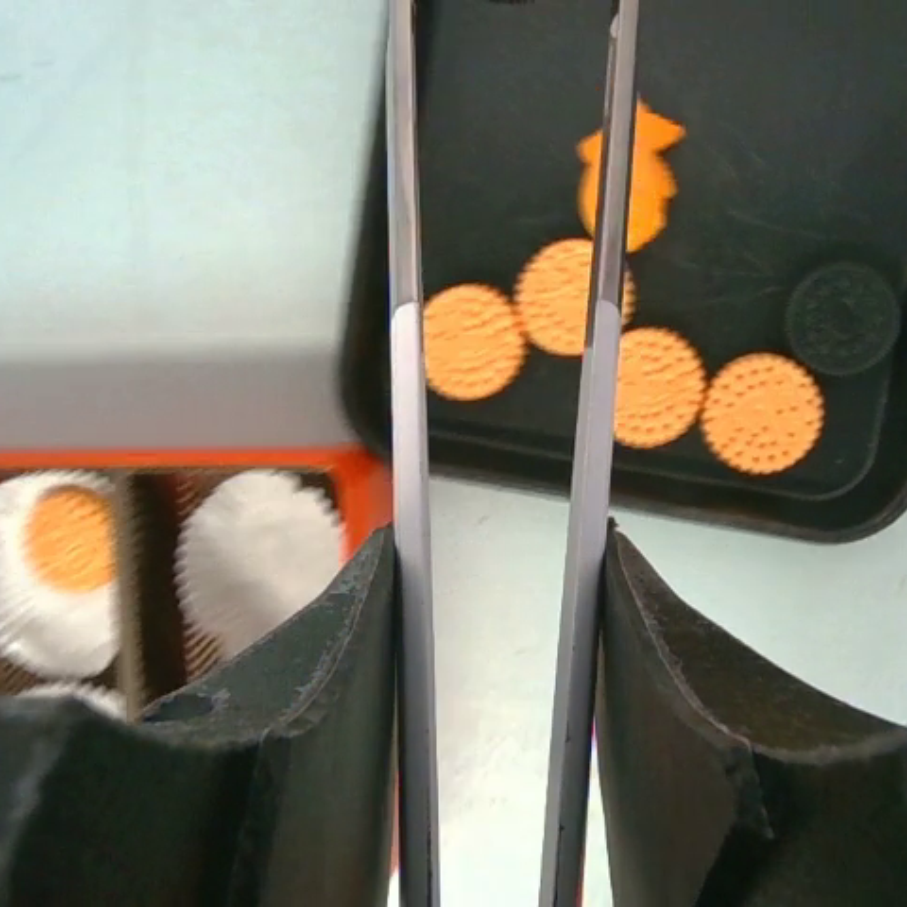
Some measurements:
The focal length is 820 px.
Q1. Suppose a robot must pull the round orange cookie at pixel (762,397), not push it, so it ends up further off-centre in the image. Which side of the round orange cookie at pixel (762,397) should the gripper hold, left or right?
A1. right

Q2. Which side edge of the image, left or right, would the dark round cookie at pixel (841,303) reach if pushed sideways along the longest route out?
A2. left

